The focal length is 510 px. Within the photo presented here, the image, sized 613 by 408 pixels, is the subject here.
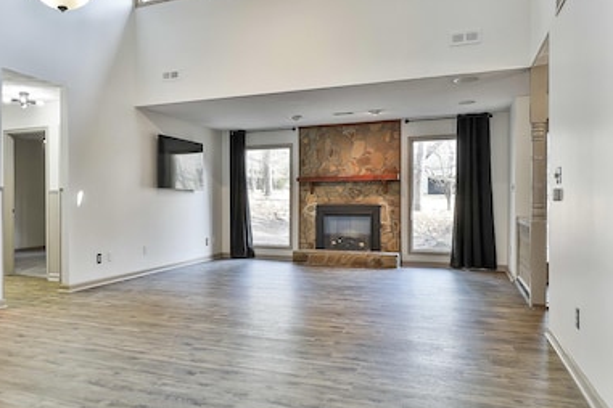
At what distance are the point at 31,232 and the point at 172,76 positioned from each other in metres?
5.53

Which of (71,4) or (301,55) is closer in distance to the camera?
(71,4)

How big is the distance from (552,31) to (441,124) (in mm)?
4478

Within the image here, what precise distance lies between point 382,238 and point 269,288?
3.18 metres

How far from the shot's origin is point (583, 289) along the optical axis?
10.4ft

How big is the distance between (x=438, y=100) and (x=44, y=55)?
5058 millimetres

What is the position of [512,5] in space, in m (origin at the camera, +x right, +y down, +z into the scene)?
(2.06, -2.04, 5.62)

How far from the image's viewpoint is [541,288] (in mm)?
5465

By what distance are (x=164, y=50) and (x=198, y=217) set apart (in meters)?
3.11

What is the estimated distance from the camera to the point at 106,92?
21.1 feet

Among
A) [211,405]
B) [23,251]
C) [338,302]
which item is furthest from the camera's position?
[23,251]

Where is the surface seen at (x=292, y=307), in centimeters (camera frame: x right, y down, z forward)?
(-17, 105, 521)

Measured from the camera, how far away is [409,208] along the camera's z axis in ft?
29.1

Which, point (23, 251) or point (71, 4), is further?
point (23, 251)

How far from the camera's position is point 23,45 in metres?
5.12

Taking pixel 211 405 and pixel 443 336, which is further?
pixel 443 336

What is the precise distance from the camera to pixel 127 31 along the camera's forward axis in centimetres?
685

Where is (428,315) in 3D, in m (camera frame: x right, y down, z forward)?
(1.11, 1.05, 5.03)

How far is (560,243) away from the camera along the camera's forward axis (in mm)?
3864

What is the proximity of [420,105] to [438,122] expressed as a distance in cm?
129

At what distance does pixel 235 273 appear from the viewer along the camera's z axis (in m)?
7.52

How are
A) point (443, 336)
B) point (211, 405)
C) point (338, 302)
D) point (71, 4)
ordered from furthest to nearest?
point (338, 302)
point (443, 336)
point (71, 4)
point (211, 405)

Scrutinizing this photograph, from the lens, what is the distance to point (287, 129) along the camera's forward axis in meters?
9.49
